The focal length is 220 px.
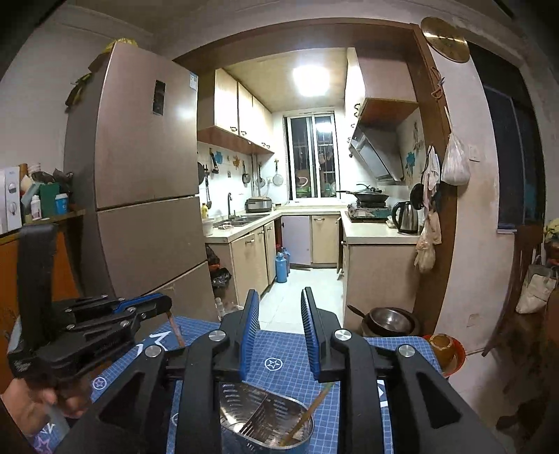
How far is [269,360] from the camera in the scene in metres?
0.44

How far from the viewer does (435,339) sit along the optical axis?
2.723 feet

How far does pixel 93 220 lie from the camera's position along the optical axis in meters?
0.54

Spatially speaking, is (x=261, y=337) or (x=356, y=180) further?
(x=356, y=180)

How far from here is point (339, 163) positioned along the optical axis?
3.00m

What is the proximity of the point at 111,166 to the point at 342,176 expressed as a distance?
2983mm

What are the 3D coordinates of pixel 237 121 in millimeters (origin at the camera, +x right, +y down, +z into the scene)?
(-405, -1135, 1851)

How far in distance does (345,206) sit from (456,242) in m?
2.11

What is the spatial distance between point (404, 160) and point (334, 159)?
1.64 m

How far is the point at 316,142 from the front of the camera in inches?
119.64

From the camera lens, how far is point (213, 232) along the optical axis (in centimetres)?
168.3

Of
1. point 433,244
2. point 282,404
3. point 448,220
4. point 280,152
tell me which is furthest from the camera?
point 280,152

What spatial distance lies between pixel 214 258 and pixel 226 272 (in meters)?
0.13

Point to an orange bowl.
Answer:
[461,354]

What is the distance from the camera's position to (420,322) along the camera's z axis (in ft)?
3.70

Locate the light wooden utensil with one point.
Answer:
(307,416)

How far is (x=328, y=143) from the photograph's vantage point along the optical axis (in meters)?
3.01

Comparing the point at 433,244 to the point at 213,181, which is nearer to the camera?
the point at 433,244

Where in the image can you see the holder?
(265, 417)

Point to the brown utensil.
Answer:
(174, 330)

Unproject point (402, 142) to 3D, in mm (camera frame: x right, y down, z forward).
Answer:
(1058, -813, 1485)
